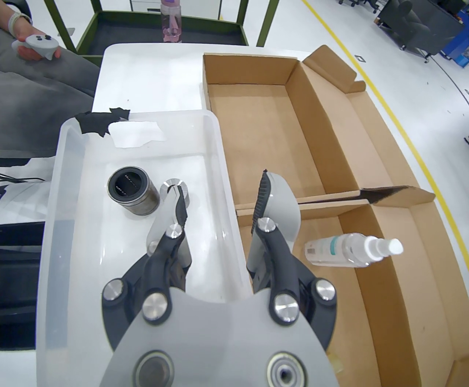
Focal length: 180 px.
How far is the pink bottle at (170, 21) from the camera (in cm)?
67.5
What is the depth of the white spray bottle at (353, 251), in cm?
21.1
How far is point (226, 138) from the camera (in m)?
0.350
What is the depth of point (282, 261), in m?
0.072
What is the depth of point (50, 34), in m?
1.195
